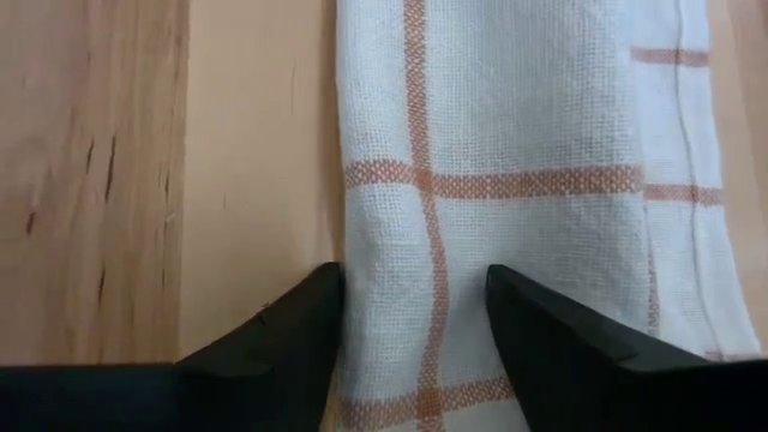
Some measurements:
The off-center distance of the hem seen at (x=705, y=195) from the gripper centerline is 4.0 inches right.
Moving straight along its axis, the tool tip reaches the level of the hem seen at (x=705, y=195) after 1.2 inches.
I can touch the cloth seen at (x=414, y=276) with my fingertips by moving 0.1 inches left, 0.3 inches up and 0.3 inches back.
